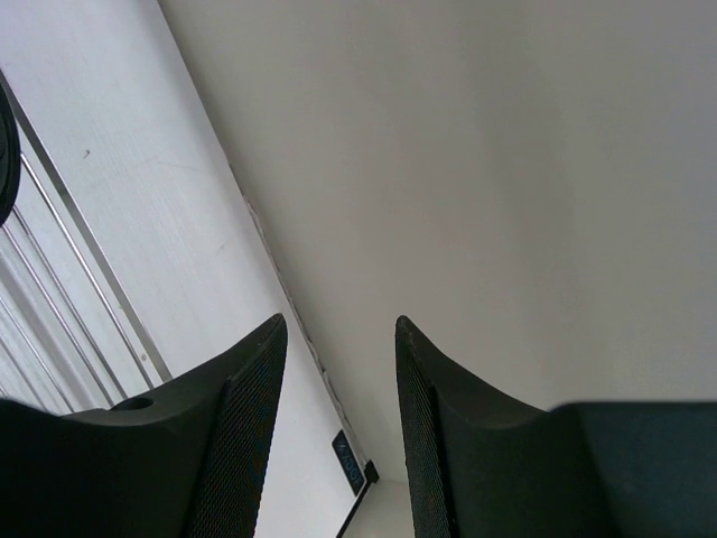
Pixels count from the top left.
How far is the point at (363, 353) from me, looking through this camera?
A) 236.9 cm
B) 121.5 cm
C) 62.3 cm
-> C
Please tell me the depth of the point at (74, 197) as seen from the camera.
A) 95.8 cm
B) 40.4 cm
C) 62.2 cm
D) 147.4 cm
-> B
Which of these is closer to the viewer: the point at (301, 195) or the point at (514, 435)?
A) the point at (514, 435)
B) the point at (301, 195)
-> A
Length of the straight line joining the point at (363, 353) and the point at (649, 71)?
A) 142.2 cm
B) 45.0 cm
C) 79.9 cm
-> B
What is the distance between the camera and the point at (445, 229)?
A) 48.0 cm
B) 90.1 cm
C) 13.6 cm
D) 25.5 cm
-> A
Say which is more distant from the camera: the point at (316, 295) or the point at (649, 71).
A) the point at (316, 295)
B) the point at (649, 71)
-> A
